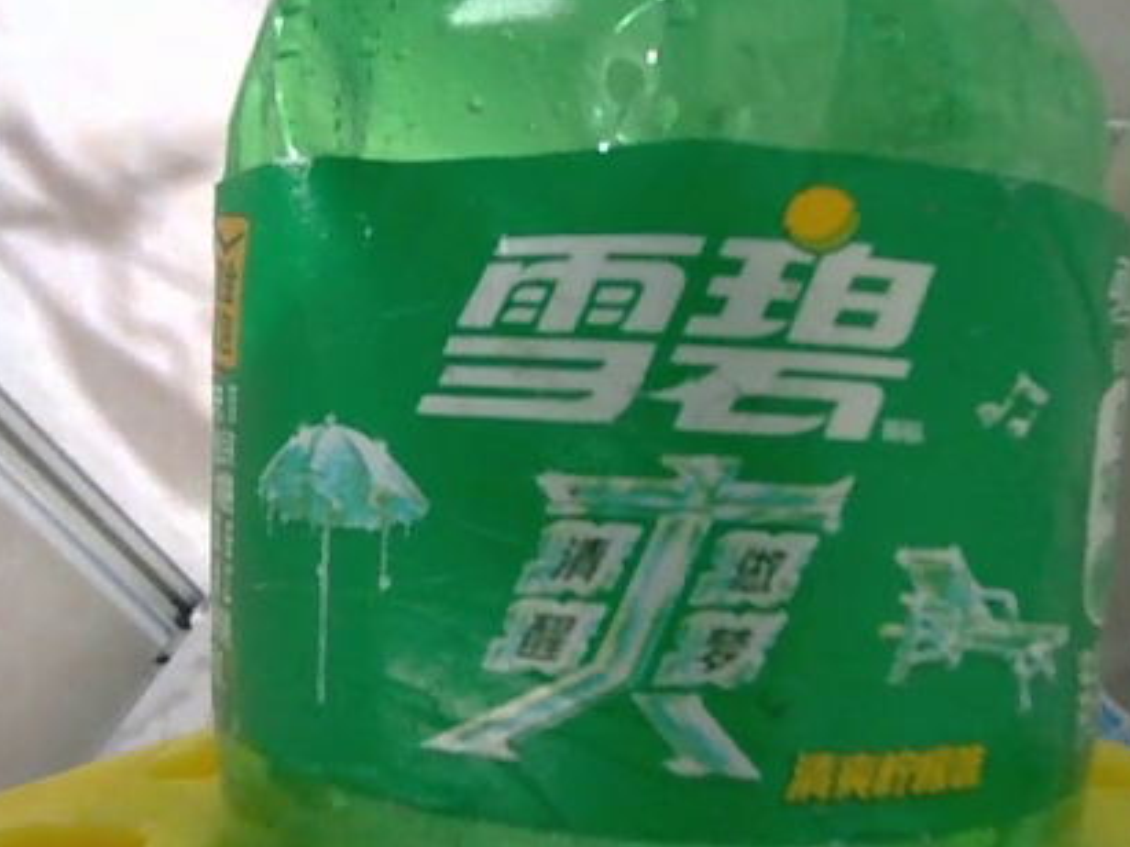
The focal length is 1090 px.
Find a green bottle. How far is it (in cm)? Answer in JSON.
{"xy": [680, 268], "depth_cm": 5.7}
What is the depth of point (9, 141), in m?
0.49
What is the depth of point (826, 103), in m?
0.06
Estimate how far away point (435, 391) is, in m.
0.06
